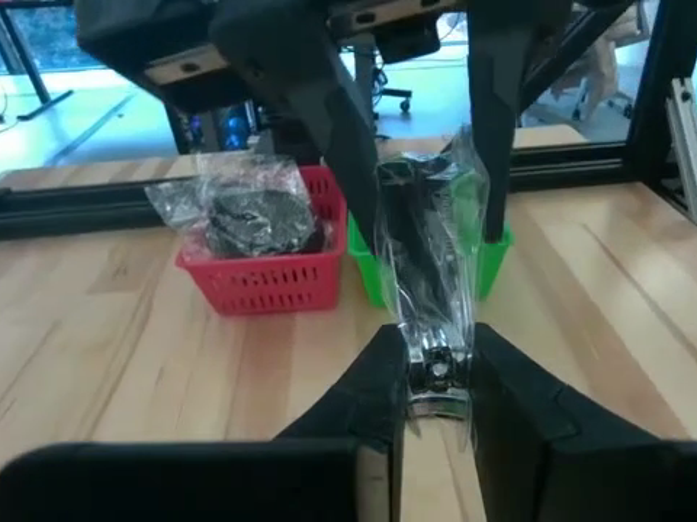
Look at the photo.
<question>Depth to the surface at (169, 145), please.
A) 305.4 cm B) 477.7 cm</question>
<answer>A</answer>
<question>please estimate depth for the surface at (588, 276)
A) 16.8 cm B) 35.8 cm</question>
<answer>B</answer>
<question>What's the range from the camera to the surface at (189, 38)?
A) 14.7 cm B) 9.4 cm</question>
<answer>A</answer>
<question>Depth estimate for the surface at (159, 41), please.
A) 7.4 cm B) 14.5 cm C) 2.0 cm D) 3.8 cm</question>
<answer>B</answer>
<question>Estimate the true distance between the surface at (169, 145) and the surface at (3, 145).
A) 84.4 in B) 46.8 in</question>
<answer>B</answer>
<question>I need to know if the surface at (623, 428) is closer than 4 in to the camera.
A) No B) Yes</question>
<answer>B</answer>
